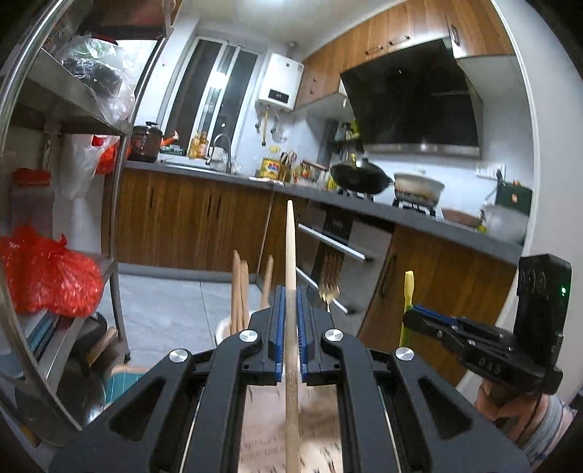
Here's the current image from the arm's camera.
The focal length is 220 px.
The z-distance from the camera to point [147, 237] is 1.29 meters.
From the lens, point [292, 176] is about 1.94 meters away.
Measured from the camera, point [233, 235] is 1.55 meters away.
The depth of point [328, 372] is 0.07 meters.
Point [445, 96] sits 0.74 meters from the camera.
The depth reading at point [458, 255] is 0.46 meters.
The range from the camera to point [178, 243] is 1.40 meters.
